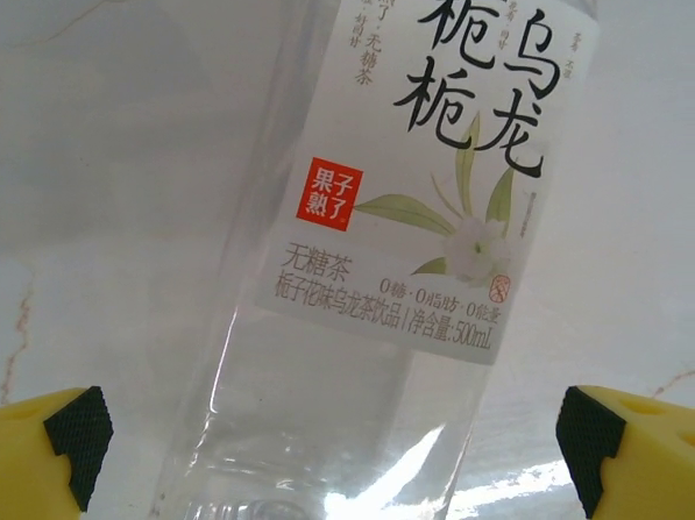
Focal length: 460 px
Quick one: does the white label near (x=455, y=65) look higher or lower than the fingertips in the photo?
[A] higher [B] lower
[A] higher
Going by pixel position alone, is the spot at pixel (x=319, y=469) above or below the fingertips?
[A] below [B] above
[A] below
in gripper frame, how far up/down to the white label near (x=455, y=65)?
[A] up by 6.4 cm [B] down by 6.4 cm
[A] up by 6.4 cm
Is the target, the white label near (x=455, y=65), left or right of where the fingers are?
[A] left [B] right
[B] right
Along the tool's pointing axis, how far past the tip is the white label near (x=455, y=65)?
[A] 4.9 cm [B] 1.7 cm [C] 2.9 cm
[C] 2.9 cm
